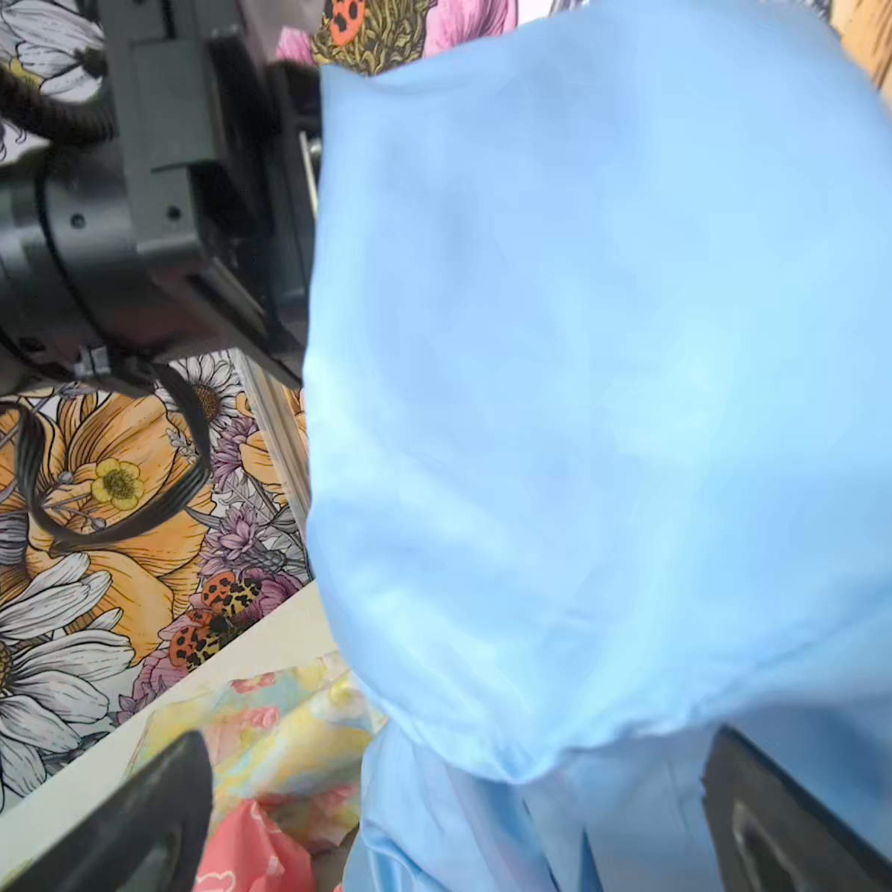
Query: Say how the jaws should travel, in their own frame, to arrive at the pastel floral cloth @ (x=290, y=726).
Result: left: 12.7 cm, down: 25.5 cm, forward: 20.5 cm
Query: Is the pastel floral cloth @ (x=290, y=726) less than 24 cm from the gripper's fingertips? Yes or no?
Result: no
